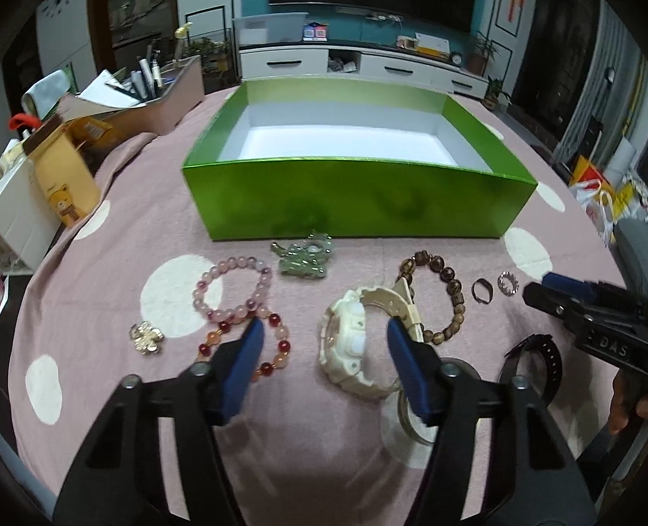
- The jade pendant located at (303, 258) vs the cream watch located at (349, 336), which is nearer the lens?
- the cream watch
- Find the distance between the pink dotted tablecloth located at (119, 258) and the camera.
- 0.177 m
- The spot at pixel (497, 283): more than 0.4 m from the lens or not?
- no
- Checking: how far is the open green box located at (357, 200) from my camera right now?
- 0.165 m
- Can you tell me which is farther away, the spot at pixel (377, 321) or the spot at pixel (536, 223)?
- the spot at pixel (536, 223)
- How far away from the viewer does the spot at pixel (250, 285) sit?
- 0.172 m
- how far apart the open green box located at (357, 200) and the cream watch located at (349, 336)
- 0.092 m
- What is the direct line distance between the pink dotted tablecloth located at (119, 258) and the jade pendant located at (303, 258)?
- 0.175 m
